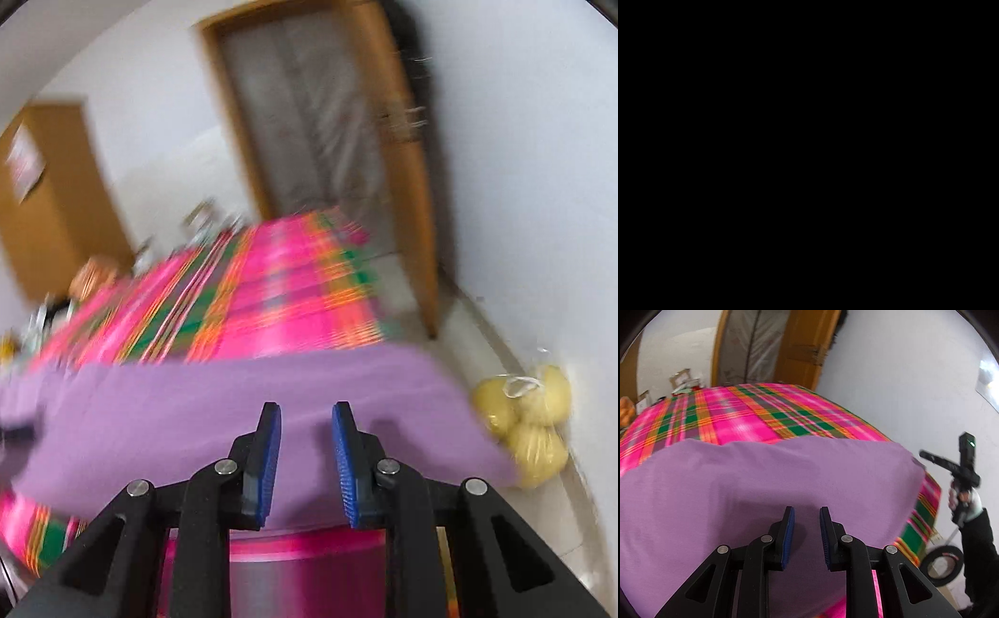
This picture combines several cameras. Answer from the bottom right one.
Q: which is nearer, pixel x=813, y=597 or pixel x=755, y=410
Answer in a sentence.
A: Out of pixel x=813, y=597 and pixel x=755, y=410, closest to the camera is pixel x=813, y=597.
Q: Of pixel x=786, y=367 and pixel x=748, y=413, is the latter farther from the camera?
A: no
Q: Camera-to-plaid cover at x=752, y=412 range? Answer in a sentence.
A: The photo places the plaid cover at x=752, y=412 at a depth of 303 millimetres.
